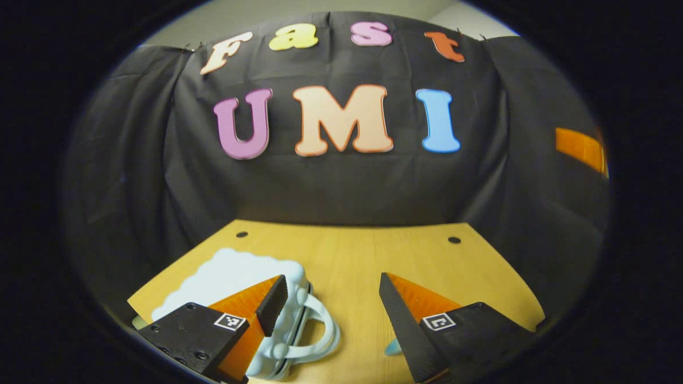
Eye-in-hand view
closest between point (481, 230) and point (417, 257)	point (417, 257)
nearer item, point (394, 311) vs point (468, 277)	point (394, 311)
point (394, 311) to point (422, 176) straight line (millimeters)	639
